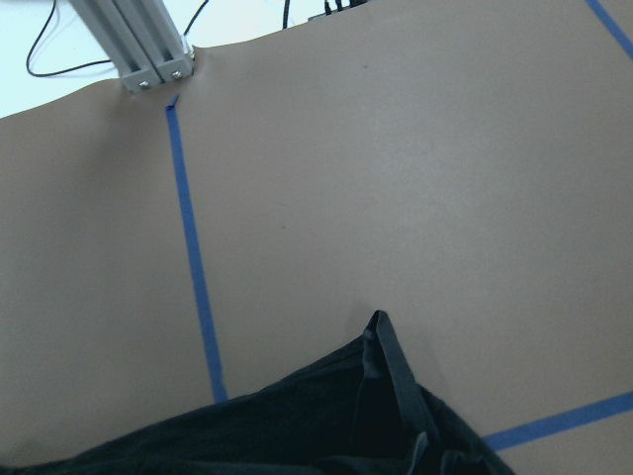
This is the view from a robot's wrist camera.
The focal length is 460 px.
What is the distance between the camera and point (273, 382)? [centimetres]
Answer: 31.4 cm.
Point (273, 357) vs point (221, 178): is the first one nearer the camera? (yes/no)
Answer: Yes.
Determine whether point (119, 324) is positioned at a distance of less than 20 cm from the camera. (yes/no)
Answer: No.
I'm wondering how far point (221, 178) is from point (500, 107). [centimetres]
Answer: 24.2 cm.
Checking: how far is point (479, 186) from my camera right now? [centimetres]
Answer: 35.3 cm.
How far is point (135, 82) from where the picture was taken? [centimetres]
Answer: 42.8 cm.
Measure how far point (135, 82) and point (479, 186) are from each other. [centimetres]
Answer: 32.3 cm.
